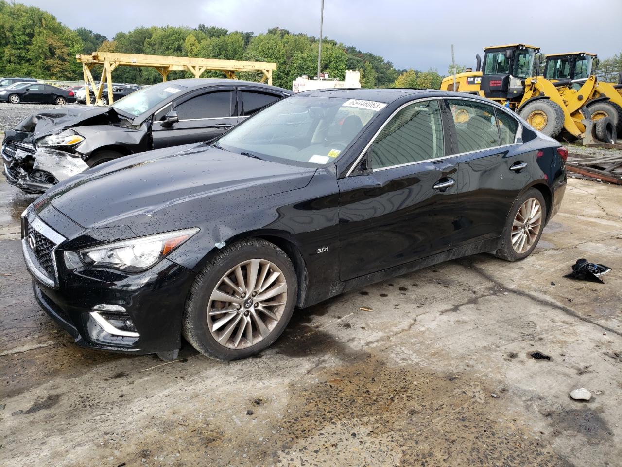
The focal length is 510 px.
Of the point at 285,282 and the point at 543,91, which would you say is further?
the point at 543,91

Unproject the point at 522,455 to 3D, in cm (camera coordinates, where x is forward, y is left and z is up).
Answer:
(233, -97, -101)

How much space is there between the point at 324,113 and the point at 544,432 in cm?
257

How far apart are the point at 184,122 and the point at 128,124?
0.70m

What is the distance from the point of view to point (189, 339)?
2.80m

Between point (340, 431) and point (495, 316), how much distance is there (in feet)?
6.05

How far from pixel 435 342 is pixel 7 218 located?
4.99 meters

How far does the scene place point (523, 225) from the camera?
4.81m

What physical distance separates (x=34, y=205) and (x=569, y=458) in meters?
3.29

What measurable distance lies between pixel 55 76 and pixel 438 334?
84.0 metres

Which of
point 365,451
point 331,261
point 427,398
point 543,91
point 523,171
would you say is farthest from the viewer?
point 543,91

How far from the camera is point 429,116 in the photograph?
393 centimetres

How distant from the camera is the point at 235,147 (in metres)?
3.93

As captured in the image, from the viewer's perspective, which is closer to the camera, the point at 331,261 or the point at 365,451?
the point at 365,451

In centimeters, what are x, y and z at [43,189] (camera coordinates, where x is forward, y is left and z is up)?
(591, 311, 51)

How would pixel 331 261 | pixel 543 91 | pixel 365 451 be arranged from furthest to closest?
pixel 543 91, pixel 331 261, pixel 365 451

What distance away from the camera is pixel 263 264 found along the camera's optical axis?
2934 millimetres

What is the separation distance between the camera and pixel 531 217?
15.9 ft

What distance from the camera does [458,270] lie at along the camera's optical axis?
4746 mm

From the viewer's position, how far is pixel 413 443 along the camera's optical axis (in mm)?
2379

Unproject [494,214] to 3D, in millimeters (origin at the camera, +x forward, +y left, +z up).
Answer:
(4395, -1591, 166)

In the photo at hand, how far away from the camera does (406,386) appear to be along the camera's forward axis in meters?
2.82

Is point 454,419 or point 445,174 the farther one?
point 445,174
